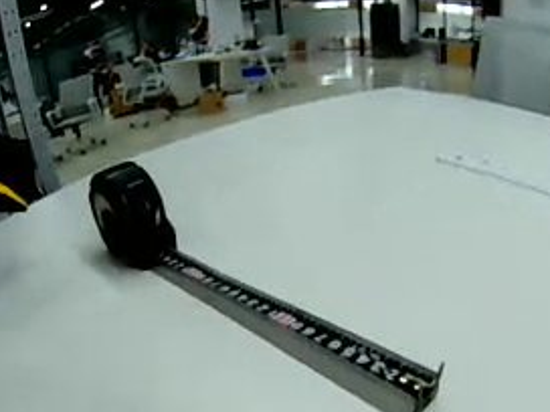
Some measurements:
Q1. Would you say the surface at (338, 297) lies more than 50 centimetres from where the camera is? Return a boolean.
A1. False

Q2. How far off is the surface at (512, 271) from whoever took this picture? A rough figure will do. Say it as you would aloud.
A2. Twenty-seven centimetres.

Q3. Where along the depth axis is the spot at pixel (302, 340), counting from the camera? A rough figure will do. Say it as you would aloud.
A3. Twenty-three centimetres.

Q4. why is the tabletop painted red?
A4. It's white, not red.

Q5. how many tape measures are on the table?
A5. There is one tape measure on the table.

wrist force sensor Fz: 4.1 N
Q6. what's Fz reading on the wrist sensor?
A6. The wrist sensor's Fz reads 4.1 N.

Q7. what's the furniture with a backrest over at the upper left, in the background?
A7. Those are office chairs.

